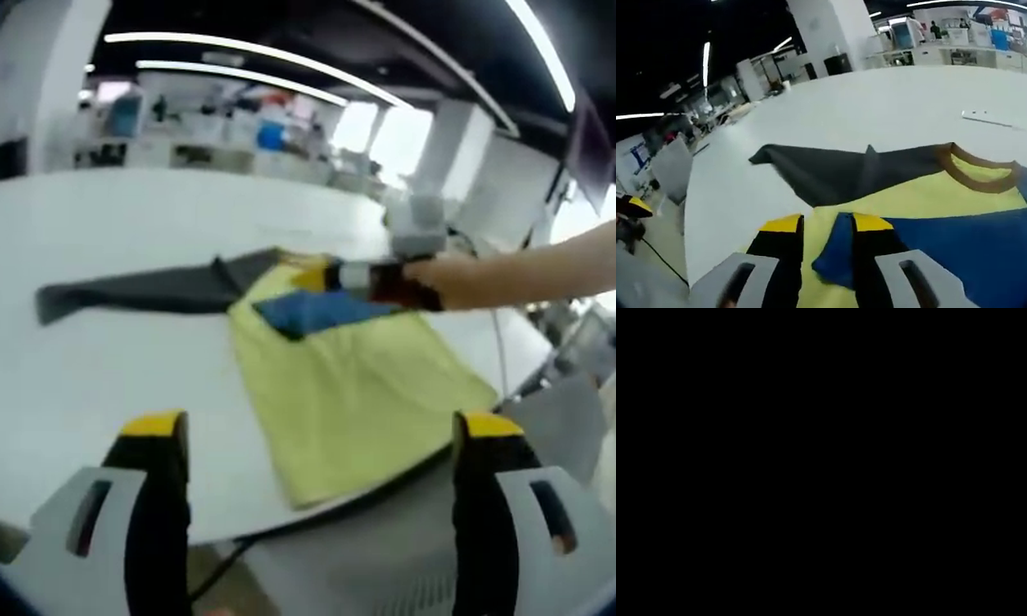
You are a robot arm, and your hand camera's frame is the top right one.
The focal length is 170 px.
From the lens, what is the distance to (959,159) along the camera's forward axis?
0.178 meters

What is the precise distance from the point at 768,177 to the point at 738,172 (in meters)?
0.134

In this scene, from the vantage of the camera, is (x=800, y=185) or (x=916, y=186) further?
(x=800, y=185)

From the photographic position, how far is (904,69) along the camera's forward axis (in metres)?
0.720

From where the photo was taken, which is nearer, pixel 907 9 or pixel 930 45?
pixel 930 45

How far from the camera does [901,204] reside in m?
0.175

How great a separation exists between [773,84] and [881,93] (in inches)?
327.87

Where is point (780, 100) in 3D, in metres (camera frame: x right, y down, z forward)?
(-0.279, -0.360, 1.078)

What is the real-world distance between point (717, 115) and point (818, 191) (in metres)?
5.967

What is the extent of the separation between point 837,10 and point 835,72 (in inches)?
44.26

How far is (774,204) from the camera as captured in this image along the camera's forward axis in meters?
0.262

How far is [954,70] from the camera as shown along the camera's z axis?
0.484 meters

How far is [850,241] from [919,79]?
627 millimetres

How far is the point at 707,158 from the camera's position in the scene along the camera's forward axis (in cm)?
64.8

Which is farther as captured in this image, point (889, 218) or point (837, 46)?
point (837, 46)

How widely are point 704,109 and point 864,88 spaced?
759.9 centimetres

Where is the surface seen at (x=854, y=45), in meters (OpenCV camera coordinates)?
(0.543, -1.811, 2.337)

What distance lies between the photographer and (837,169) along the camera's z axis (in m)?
0.274

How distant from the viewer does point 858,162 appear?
26.7cm

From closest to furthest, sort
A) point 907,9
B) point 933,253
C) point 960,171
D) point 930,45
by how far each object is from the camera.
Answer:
point 933,253
point 960,171
point 930,45
point 907,9

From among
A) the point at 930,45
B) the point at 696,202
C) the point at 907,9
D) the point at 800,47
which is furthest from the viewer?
the point at 907,9

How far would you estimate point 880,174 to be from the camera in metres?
0.225

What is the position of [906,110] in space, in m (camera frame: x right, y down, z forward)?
(0.205, -0.102, 0.357)
